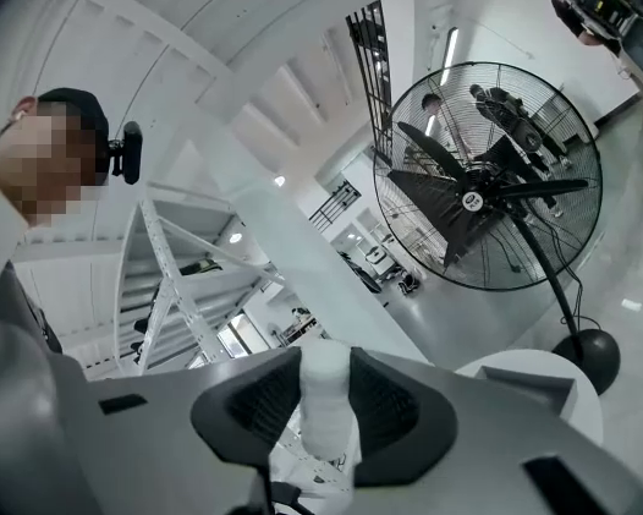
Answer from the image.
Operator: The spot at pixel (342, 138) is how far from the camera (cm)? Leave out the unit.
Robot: 566.8
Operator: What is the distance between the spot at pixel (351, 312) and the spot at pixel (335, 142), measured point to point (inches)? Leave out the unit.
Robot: 258.7
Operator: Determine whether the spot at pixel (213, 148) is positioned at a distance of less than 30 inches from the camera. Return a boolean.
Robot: False
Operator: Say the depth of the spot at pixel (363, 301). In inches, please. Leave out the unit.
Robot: 30.9
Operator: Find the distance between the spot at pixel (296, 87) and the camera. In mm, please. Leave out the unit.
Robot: 3897
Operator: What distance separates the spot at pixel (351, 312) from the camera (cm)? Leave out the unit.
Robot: 75.4
